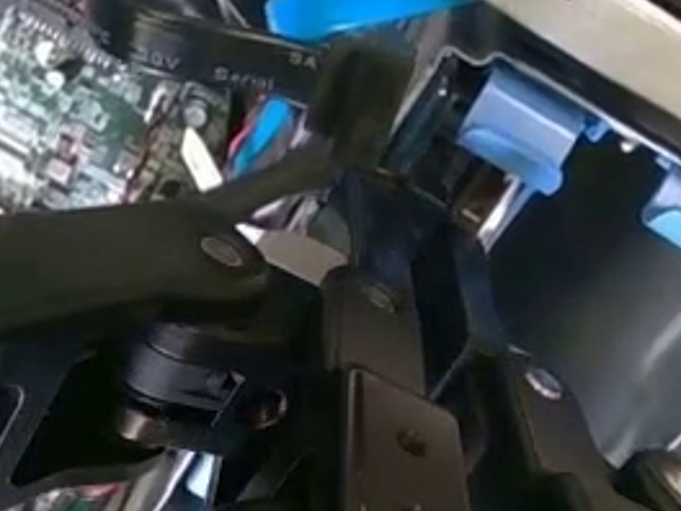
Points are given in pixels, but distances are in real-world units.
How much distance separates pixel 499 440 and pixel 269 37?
53 mm

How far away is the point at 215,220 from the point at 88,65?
19.9 centimetres

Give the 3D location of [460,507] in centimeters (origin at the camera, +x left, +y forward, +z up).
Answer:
(-1.1, 8.8, -2.2)

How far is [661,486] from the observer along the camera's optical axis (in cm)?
11.4

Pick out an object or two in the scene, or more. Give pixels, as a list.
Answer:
- black disk wire [205,42]

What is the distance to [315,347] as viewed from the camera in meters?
0.112

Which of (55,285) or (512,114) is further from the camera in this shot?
(512,114)

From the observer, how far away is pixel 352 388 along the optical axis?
0.324 ft

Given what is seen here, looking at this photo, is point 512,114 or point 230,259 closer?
point 230,259

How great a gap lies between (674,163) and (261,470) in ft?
0.274

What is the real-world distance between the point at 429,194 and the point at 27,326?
85 mm

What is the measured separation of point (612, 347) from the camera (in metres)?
0.214

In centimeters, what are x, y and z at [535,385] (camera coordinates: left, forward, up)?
(-2.4, 12.7, -1.6)

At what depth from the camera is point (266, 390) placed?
11.2 cm

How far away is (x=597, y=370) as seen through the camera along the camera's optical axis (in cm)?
21.6

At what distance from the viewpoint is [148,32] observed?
114mm

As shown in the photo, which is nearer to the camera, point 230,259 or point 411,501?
point 411,501

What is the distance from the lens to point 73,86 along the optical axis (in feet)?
1.001
